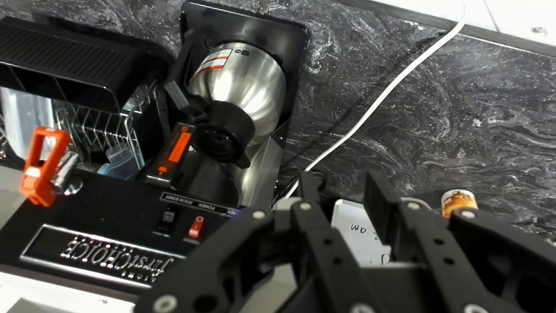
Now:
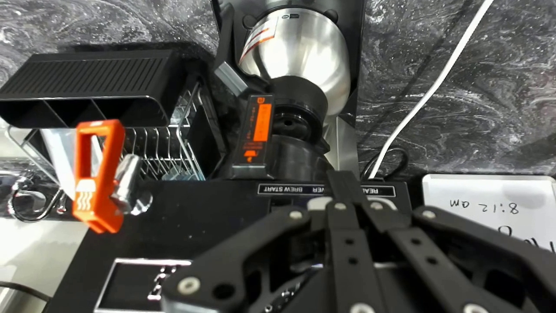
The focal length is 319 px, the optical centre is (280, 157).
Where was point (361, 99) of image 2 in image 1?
[294, 127]
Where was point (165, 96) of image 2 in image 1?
[121, 89]
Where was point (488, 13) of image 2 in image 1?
[396, 89]
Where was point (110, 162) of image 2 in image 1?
[55, 157]
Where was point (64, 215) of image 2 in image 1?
[3, 160]
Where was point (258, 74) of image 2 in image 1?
[202, 94]
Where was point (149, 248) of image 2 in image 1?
[70, 221]
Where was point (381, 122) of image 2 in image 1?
[308, 149]
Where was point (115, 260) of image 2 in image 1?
[43, 224]
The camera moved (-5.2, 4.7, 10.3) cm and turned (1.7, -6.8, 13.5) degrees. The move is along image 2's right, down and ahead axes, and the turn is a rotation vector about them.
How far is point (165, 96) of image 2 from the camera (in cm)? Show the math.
In image 1: (121, 89)
Lens distortion: small
Without the rotation = (121, 89) rotated by (-1.7, 6.8, -13.5) degrees = (157, 134)
Disparity in y = 134 - 96 = 38 px
Pixels from centre = 134 - 157 = -23 px
Depth = (focal length × move down - pixels from centre × move ahead) / disparity = (319 × 4.7 - (-23) × 10.3) / 38 = (1499.3 - (-236.9)) / 38 = 1736.2 / 38 = 45.7 cm
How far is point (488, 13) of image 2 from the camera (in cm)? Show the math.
In image 1: (396, 89)
Lens distortion: small
Without the rotation = (396, 89) rotated by (-1.7, 6.8, -13.5) degrees = (420, 65)
Disparity in x = 420 - 488 = -68 px
Pixels from centre = 420 - 280 = 140 px
Depth = (focal length × move right - pixels from centre × move ahead) / disparity = (319 × (-5.2) - 140 × 10.3) / (-68) = (-1658.8 - 1442) / (-68) = -3100.8 / (-68) = 45.6 cm
